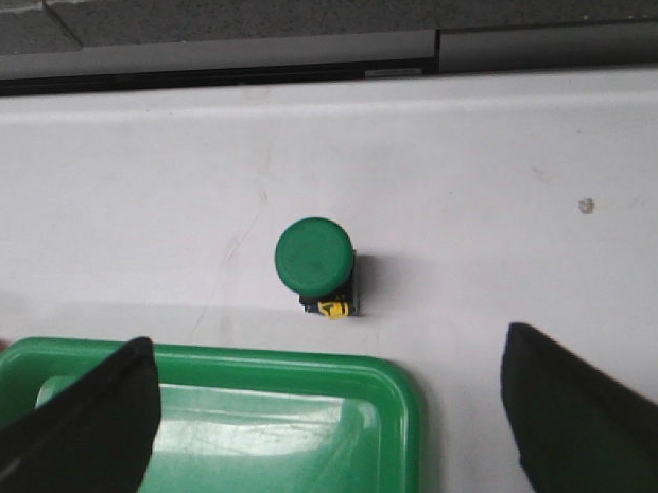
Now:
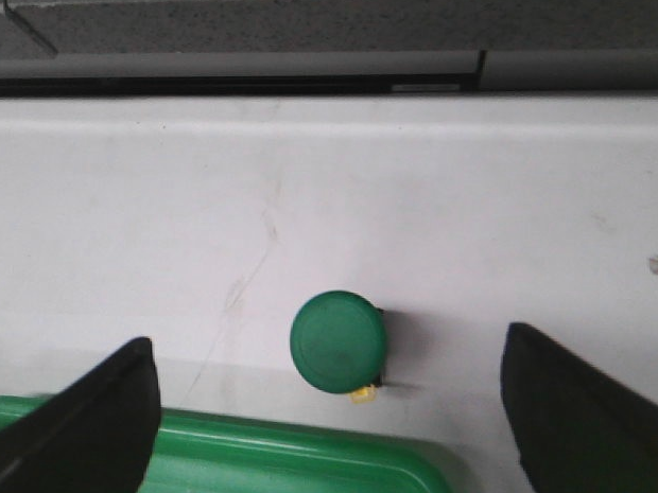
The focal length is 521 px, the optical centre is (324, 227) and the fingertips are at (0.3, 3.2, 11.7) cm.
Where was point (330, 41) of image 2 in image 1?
[308, 26]
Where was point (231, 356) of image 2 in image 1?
[229, 300]
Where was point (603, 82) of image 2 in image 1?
[540, 60]
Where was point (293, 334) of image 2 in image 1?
[277, 252]
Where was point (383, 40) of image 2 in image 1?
[351, 23]
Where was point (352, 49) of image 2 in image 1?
[327, 32]
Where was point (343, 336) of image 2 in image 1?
[316, 250]
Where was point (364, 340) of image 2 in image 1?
[334, 253]
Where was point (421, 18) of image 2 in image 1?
[380, 1]
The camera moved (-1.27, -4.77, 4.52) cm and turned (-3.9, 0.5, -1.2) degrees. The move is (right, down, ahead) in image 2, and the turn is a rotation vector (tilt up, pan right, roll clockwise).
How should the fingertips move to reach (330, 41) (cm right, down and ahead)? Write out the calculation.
Same point in image 1: (308, 26)
Lens distortion: small
With the camera's turn undone = (308, 26) rotated by (3.9, -0.5, 1.2) degrees = (308, -16)
Shift in y = -16 - 41 = -57 px
Pixels from centre = -16 - 227 = -243 px
Depth = (focal length × move down - pixels from centre × move ahead) / shift = (521 × (-4.77) - (-243) × 4.52) / (-57) = (-2485.17 - (-1098.36)) / (-57) = -1386.81 / (-57) = 24.3 cm
Right of the camera = (x - centre x) × depth / focal length = (330 - 324) × 24.3 / 521 = 0.3 cm
Down from the camera = (y - centre y) × depth / focal length = (41 - 227) × 24.3 / 521 = -8.7 cm
Offset = (right, down, depth) - fingertips = (0.3, -8.7, 24.3) - (0.3, 3.2, 11.7) = (0.0, -11.9, 12.6) cm
Would closing now pinch that exact spot? no
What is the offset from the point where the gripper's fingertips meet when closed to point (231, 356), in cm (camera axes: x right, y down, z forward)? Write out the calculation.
Same point in image 1: (229, 300)
Lens distortion: small
With the camera's turn undone = (229, 300) rotated by (3.9, -0.5, 1.2) degrees = (224, 262)
Shift in y = 262 - 356 = -94 px
Pixels from centre = 262 - 227 = 35 px
Depth = (focal length × move down - pixels from centre × move ahead) / shift = (521 × (-4.77) - 35 × 4.52) / (-94) = (-2485.17 - 158.2) / (-94) = -2643.37 / (-94) = 28.1 cm
Right of the camera = (x - centre x) × depth / focal length = (231 - 324) × 28.1 / 521 = -5.0 cm
Down from the camera = (y - centre y) × depth / focal length = (356 - 227) × 28.1 / 521 = 7.0 cm
Offset = (right, down, depth) - fingertips = (-5.0, 7.0, 28.1) - (0.3, 3.2, 11.7) = (-5.3, 3.8, 16.4) cm
Would closing now pinch that exact spot? no
